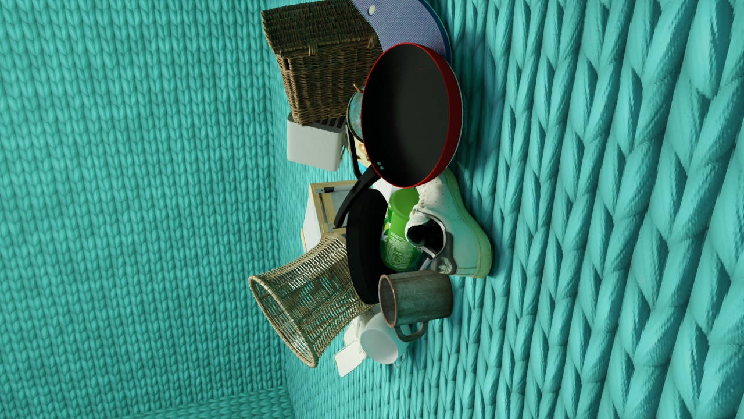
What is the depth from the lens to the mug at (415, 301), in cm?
91.3
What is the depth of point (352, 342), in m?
1.218
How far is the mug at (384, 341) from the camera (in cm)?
110.0
